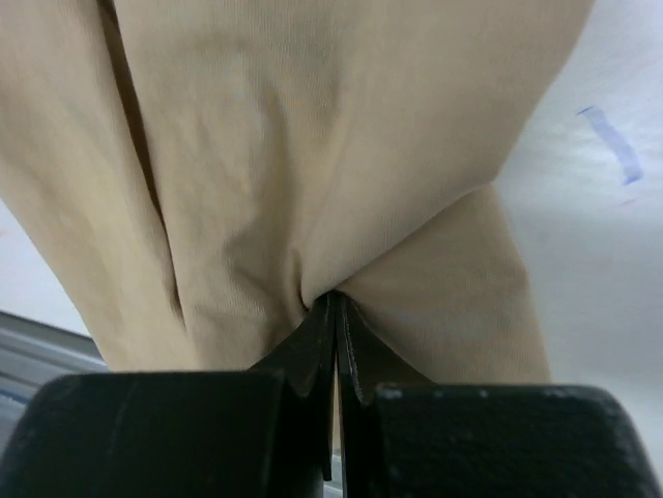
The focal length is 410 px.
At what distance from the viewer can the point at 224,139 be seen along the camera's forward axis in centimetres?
12.3

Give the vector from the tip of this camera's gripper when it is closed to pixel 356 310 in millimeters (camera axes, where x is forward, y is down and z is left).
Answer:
(-22, -1, -7)

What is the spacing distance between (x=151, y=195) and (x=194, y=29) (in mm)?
58

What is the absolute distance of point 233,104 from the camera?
118mm

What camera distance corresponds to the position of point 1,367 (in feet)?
0.804

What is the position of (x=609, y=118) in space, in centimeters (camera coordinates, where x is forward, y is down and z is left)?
(9.7, -3.3, -6.5)

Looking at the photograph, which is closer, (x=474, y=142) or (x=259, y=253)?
(x=474, y=142)

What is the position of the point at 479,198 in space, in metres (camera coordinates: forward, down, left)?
(0.116, -0.016, -0.040)

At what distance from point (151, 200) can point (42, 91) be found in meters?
0.051

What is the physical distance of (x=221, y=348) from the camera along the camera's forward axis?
15.1cm

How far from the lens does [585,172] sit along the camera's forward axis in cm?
10.5

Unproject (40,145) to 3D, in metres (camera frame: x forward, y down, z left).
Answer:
(0.147, -0.040, 0.109)

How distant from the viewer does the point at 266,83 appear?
0.114m

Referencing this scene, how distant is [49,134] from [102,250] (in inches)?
1.78

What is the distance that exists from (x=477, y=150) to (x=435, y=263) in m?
0.036

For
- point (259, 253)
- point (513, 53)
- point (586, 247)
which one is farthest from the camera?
point (259, 253)

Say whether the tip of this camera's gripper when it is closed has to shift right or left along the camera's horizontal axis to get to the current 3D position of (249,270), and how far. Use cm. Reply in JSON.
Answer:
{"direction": "left", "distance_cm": 2.9}

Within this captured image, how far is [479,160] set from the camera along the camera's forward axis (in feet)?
0.357

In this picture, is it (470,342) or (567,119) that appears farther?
(470,342)

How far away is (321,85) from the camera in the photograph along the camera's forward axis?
0.112 meters

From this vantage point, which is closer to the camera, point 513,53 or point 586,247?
point 513,53

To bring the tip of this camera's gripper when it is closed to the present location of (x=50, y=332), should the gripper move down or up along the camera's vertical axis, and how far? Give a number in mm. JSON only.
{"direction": "down", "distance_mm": 23}

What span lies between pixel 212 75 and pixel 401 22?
5.5 centimetres

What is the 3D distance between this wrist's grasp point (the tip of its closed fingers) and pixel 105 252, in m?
0.093

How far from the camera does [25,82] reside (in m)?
0.136

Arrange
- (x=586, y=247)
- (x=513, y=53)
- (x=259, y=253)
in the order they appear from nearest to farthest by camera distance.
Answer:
(x=513, y=53)
(x=586, y=247)
(x=259, y=253)
